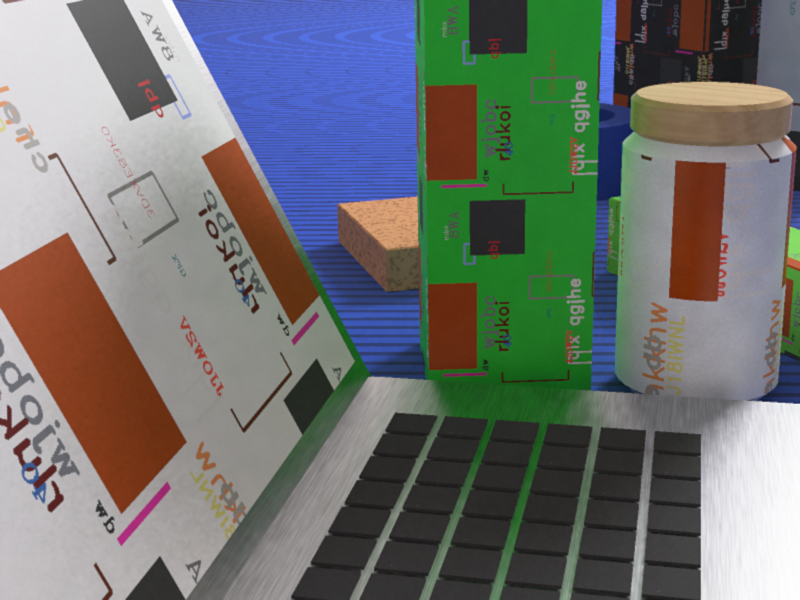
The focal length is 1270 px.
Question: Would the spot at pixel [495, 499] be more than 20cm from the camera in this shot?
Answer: Yes.

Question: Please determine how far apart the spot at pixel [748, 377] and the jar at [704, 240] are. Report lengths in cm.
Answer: 6.0cm.

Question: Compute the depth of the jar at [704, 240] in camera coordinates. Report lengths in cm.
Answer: 47.3cm.

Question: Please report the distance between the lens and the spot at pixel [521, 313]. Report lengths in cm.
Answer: 50.6cm.

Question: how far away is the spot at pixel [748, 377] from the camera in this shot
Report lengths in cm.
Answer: 49.2cm.

